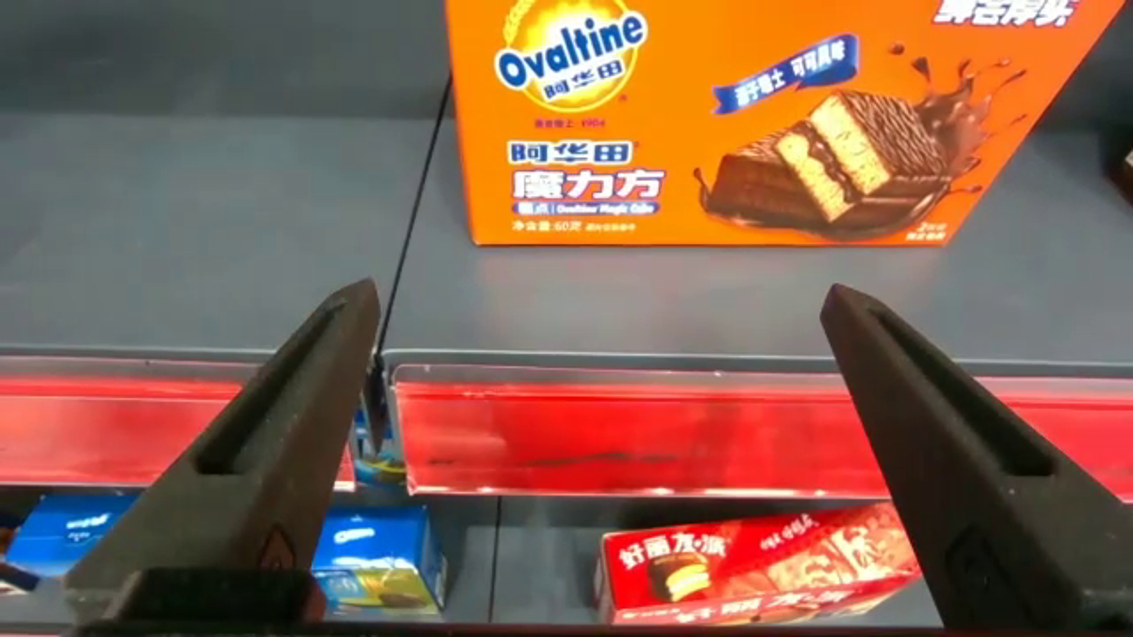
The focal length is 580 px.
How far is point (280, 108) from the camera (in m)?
0.27
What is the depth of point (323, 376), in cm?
9.3
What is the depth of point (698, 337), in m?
0.20
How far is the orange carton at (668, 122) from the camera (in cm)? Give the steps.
Actual size ≈ 18.0 cm
Endpoints: (459, 122), (1034, 122)
Size in the image = 1034 - 459 = 575 px
Depth = focal length * actual size / size in the image = 580 * 18.0 / 575 = 18.2 cm
